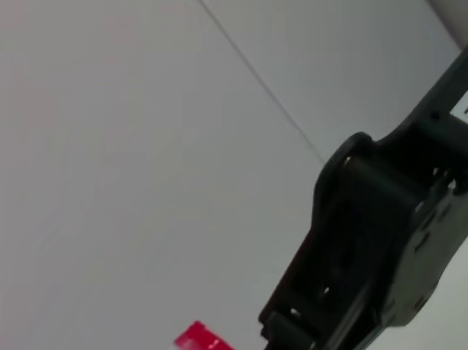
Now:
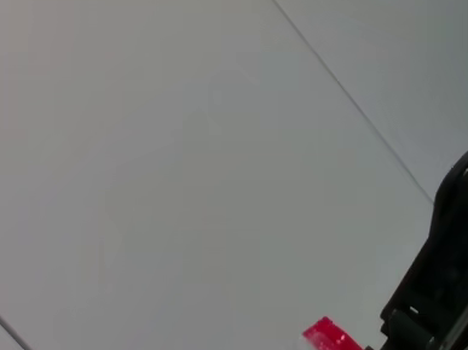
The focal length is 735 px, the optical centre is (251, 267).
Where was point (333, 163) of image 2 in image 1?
[239, 148]
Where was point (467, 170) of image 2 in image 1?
[348, 159]
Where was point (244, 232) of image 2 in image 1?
[145, 218]
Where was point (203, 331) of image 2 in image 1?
[99, 322]
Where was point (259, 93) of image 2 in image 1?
[162, 73]
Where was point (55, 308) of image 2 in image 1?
out of view
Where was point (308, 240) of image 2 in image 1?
[213, 228]
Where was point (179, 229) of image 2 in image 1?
[74, 215]
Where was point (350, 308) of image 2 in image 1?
[255, 297]
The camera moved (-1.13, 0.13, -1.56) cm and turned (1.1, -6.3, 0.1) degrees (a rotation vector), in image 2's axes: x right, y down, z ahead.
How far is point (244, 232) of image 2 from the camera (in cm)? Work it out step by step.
Match in image 1: (145, 218)
Lens distortion: small
Without the rotation = (145, 218) rotated by (-1.1, 6.3, -0.1) degrees = (227, 233)
Parallax in x = 227 - 244 = -17 px
Pixels from centre = 227 - 251 = -24 px
Depth = (focal length * move right - pixels from centre * move ahead) / parallax = (735 * (-1.13) - (-24) * (-1.56)) / (-17) = (-830.55 - 37.44) / (-17) = -867.99 / (-17) = 51.1 cm
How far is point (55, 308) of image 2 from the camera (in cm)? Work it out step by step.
Match in image 1: out of view, so can't triangulate
Depth ~ 41.0 cm
